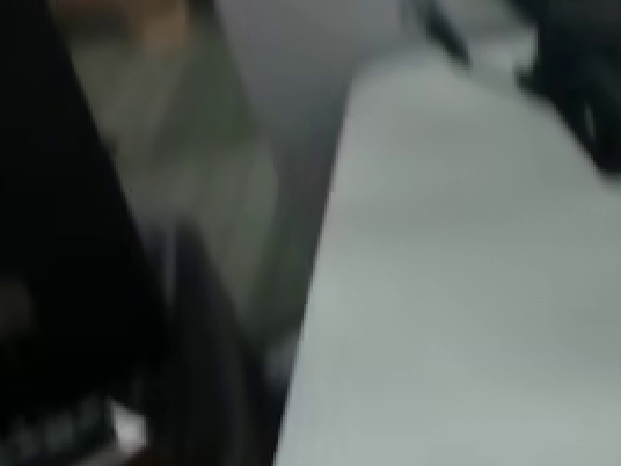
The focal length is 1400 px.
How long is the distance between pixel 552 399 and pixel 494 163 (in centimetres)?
16.1

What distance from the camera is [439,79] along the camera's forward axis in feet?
2.310

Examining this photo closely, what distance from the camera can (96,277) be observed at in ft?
2.308

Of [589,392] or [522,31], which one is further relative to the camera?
[522,31]

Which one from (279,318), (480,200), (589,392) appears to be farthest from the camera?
(279,318)

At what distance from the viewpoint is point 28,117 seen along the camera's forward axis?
2.102 feet

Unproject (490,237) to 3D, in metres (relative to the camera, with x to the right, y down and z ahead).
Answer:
(0.075, 0.002, 0.587)

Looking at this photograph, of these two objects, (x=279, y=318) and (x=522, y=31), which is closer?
(x=522, y=31)

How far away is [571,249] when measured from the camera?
566 millimetres

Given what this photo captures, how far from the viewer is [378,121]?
2.253ft

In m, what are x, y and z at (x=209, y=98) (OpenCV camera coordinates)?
(-0.138, -0.185, 1.977)

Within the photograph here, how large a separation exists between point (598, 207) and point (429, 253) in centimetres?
7.4

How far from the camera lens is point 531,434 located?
0.487 metres

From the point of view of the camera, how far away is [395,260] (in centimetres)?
59.0

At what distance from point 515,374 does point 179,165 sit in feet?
4.508

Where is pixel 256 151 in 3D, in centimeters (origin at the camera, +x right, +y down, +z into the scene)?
(-6.9, -10.4, 183.3)

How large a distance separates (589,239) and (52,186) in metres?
0.254

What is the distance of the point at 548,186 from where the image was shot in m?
0.605

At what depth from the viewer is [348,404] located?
1.726 ft

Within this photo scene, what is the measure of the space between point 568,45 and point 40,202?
1.030 ft

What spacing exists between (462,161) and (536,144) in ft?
0.113

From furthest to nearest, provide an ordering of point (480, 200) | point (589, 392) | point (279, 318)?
point (279, 318), point (480, 200), point (589, 392)
